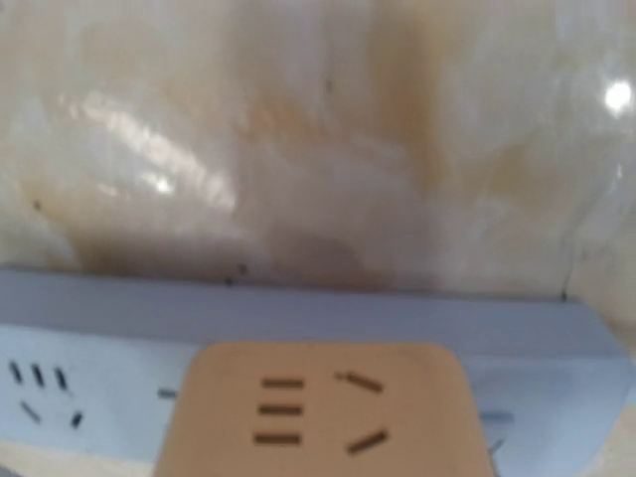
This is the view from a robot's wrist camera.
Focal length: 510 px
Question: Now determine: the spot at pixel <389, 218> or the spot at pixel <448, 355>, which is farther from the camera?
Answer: The spot at pixel <389, 218>, by depth.

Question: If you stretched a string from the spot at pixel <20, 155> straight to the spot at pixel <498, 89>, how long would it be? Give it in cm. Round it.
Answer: I get 11 centimetres.

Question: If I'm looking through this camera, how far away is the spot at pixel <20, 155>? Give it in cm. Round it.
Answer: That's 11 centimetres.

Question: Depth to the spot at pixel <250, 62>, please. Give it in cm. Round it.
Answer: Estimated at 10 centimetres.

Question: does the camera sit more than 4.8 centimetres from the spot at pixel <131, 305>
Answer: yes

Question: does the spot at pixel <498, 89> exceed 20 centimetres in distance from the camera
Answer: no

